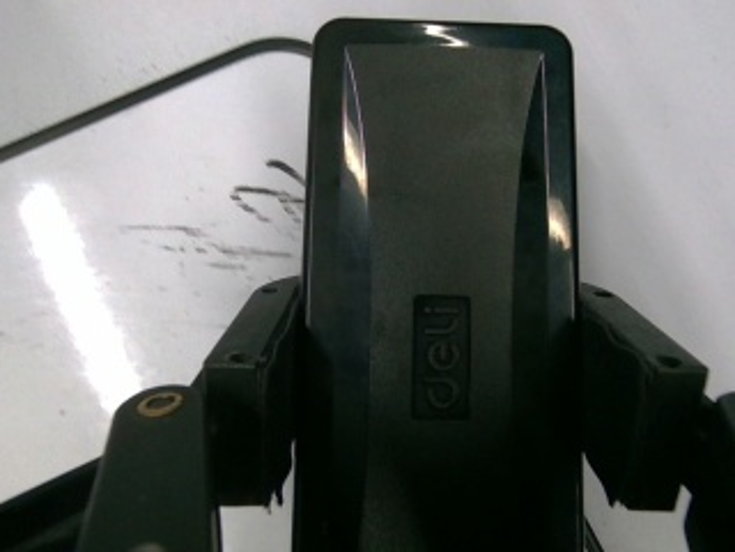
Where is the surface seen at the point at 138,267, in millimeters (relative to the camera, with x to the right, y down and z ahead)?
(-51, -2, 113)

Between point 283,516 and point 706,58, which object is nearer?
point 283,516

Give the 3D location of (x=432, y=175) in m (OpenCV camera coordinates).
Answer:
(0.011, -0.016, 0.080)

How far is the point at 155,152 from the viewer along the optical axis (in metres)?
0.117

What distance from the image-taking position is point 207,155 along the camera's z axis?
0.117 meters

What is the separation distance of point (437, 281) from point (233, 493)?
0.042 m

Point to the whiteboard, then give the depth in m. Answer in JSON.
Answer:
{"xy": [65, 286], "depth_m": 0.112}

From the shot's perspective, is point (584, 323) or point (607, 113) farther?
point (607, 113)

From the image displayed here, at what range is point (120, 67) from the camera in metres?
0.121

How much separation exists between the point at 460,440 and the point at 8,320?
10.0cm

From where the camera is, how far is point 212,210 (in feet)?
0.381

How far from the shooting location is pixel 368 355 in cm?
7.8

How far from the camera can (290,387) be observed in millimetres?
75

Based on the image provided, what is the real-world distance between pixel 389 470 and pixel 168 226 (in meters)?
0.074

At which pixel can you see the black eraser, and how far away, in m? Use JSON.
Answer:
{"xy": [442, 265], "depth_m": 0.079}

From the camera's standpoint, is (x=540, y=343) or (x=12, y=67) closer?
(x=540, y=343)

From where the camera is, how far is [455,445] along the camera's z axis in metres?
0.076

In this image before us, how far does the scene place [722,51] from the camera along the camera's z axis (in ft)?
0.439

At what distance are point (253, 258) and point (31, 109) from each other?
6.4cm
